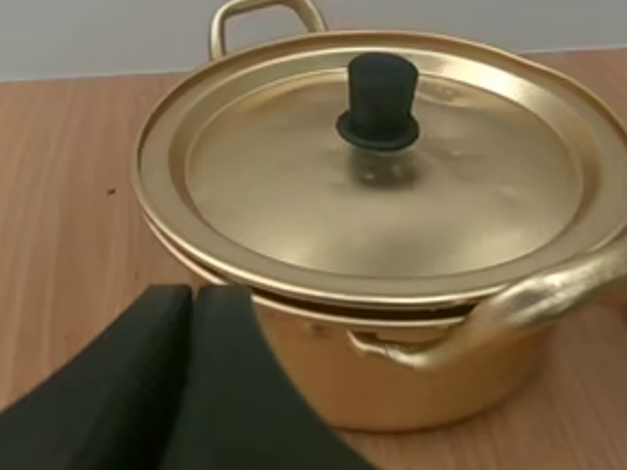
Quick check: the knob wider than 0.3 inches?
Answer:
Yep
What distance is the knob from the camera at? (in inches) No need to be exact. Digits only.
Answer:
11
